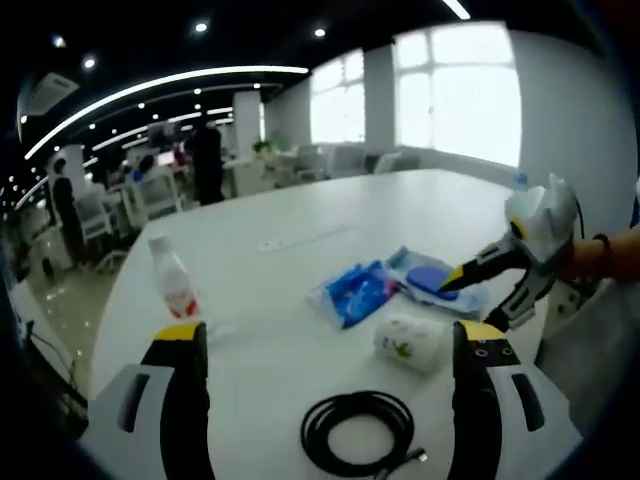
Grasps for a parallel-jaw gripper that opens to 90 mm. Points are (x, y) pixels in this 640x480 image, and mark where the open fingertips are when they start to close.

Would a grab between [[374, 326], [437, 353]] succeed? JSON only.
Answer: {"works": true}

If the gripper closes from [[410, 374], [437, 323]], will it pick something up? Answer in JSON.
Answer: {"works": true}

